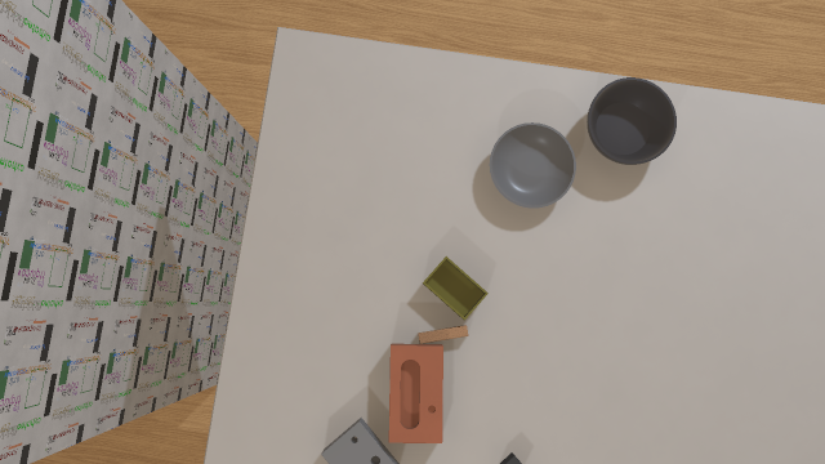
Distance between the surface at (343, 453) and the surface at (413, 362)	14.0 centimetres
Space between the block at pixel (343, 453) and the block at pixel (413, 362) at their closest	1.2 centimetres
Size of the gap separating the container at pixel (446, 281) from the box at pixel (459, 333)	0.7 centimetres
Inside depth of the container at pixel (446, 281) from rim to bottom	2.5 centimetres
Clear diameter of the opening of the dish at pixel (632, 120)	10.7 centimetres
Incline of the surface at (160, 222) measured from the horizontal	90°
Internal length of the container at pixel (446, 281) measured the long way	6.7 centimetres
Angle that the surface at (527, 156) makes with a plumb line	90°
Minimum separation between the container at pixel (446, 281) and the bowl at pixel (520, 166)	10.6 centimetres
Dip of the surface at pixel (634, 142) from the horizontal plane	1°
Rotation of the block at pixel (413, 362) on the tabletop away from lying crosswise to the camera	89°
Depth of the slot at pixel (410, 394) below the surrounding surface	1.4 centimetres
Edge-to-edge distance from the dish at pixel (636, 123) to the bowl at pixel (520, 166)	2.6 centimetres
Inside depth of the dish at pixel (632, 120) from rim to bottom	4.3 centimetres
